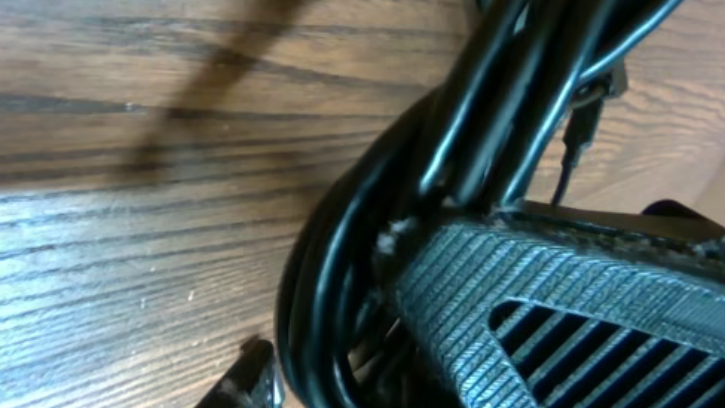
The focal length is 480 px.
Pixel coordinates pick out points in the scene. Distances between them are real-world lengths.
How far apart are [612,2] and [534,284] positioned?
4.4 centimetres

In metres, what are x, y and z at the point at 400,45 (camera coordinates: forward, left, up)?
(0.127, -0.010, 0.042)

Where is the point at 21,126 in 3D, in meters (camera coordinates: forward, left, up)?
(0.076, 0.056, 0.013)

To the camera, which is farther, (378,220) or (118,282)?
(118,282)

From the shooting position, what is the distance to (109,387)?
0.120 metres

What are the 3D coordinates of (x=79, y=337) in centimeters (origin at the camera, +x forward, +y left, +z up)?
(10.6, 6.4, -3.0)

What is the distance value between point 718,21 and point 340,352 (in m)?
0.357

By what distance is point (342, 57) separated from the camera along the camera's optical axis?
11.5 centimetres

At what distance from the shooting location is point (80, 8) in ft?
0.239

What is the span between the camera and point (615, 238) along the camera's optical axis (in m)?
0.073

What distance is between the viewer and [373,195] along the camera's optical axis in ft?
0.250

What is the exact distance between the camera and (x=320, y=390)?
0.267ft

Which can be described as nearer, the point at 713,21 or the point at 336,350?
the point at 336,350

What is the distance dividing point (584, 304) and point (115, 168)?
0.277 feet

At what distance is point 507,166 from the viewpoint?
7.2 cm

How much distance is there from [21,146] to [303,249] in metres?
0.050

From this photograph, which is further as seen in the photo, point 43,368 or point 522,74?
point 43,368

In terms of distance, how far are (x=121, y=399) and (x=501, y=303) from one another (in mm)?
108

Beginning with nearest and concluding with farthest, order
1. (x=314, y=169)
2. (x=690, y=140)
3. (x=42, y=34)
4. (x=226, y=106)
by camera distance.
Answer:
(x=42, y=34) → (x=226, y=106) → (x=314, y=169) → (x=690, y=140)

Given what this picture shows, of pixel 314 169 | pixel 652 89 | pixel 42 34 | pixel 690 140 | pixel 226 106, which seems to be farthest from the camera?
pixel 690 140

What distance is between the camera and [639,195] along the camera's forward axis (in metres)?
0.432

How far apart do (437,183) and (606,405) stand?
1.73 inches

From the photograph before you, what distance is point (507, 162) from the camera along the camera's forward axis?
0.072m
